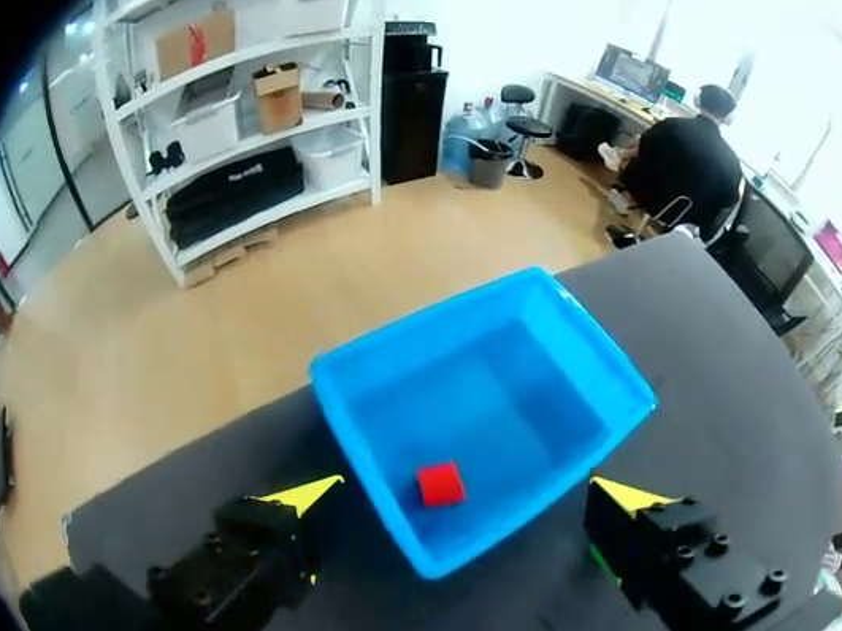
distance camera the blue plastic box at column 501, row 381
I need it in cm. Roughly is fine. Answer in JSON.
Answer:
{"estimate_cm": 31}
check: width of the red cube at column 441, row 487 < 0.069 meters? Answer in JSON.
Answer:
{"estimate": true}
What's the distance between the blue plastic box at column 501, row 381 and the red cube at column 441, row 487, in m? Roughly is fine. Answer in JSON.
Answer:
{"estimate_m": 0.12}
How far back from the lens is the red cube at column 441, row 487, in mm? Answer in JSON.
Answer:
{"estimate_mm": 225}
